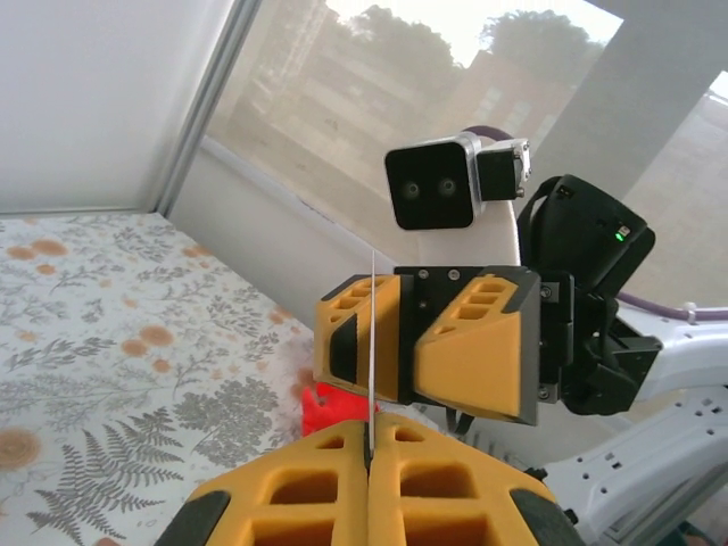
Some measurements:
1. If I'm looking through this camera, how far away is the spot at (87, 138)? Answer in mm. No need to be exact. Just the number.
719
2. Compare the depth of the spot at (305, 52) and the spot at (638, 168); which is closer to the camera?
spot at (638, 168)
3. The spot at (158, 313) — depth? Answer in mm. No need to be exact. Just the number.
605
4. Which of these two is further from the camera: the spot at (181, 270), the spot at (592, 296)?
spot at (181, 270)
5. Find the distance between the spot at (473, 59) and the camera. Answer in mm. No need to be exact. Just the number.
710
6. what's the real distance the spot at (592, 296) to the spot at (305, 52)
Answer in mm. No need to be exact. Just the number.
716
